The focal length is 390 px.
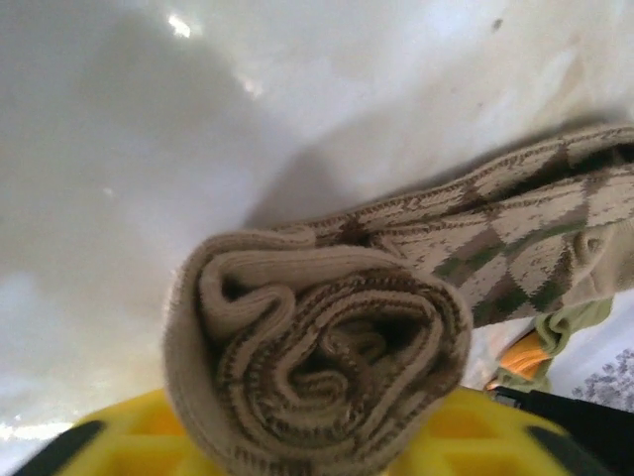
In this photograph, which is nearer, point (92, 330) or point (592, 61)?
point (92, 330)

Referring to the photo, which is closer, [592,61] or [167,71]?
[167,71]

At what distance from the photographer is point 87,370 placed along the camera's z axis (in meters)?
0.074

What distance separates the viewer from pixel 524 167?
0.093m

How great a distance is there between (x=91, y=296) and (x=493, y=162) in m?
0.089

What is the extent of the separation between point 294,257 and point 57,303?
38 millimetres

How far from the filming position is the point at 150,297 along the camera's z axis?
0.069 metres

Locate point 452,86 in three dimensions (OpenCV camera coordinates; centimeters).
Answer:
(2.6, -2.9, 7.2)

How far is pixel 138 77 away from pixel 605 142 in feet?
0.348

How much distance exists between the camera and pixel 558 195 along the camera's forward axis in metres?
0.095

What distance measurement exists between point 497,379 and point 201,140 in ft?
1.151

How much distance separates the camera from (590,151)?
3.78 inches

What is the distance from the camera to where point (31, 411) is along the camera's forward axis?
2.87 inches

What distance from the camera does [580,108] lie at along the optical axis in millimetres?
102

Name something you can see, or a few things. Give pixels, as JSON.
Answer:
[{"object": "rolled argyle sock", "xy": [317, 367]}]

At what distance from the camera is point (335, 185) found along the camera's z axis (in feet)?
0.243

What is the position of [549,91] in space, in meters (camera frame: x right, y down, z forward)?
(0.055, -0.035, 0.089)

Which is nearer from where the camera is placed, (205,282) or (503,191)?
(205,282)
